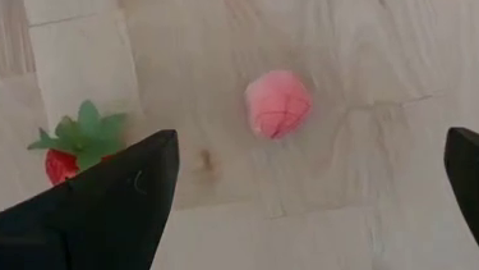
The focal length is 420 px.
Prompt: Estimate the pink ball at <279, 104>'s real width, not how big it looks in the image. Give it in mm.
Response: 27 millimeters wide.

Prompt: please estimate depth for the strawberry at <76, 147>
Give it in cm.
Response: It's roughly 17.1 centimeters from the lens.

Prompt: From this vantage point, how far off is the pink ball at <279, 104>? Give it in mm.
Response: Roughly 165 millimeters.

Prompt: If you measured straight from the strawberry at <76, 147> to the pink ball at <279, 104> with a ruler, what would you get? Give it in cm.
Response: Somewhere around 8.6 centimeters.

